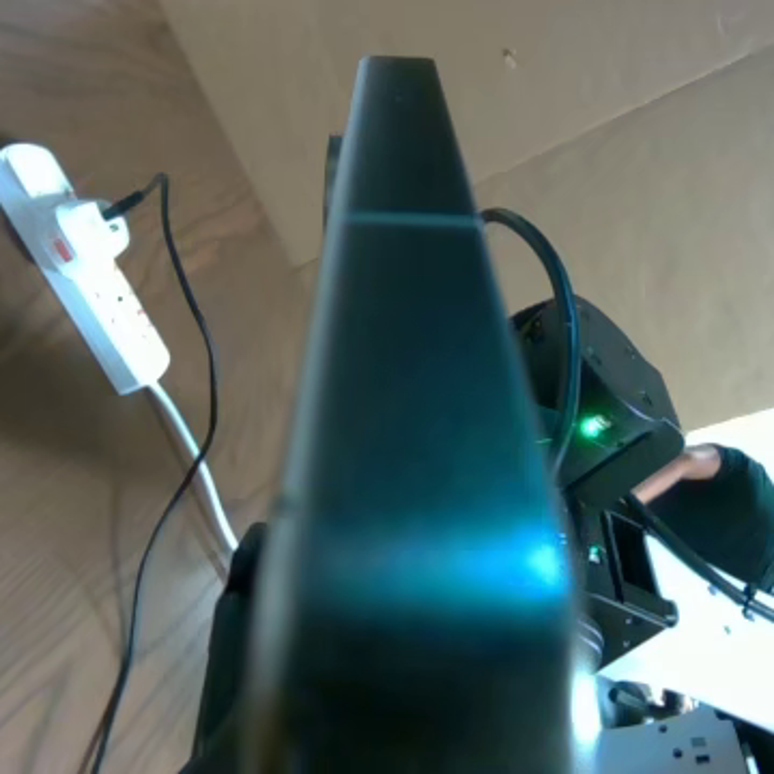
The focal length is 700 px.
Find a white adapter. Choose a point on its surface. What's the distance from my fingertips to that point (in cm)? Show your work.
Where the fingertips would meet: pixel (367, 635), depth ≈ 9.5 cm
White adapter: pixel (76, 244), depth ≈ 50.8 cm
Ahead = object depth - fingertip depth = 50.8 - 9.5 = 41.3 cm
Right of the fingertips ≈ -21.7 cm
Down from the fingertips ≈ -13.9 cm
Straight-line distance = √(ahead² + right² + down²) = √(41.3² + (-21.7)² + (-13.9)²) = 48.7 cm
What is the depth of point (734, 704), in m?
0.33
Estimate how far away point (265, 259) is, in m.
0.90
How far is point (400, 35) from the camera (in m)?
0.81
